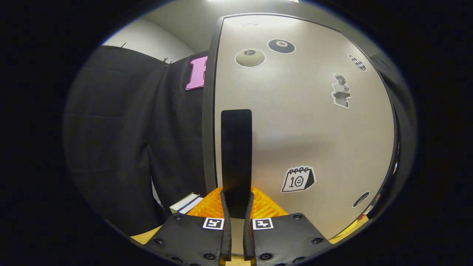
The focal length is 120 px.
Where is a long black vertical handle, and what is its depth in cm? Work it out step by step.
Position in the image: (235, 123)
Edge pixels: (221, 164), (251, 164)
Size in the image = 251 − 221 = 30 px
Real size ≈ 2.8 cm
Depth = focal length × real size ÷ size in the image = 120 × 2.8 ÷ 30 = 11.2 cm
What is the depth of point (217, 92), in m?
0.147
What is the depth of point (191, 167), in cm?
68.7
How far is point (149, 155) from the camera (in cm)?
81.0
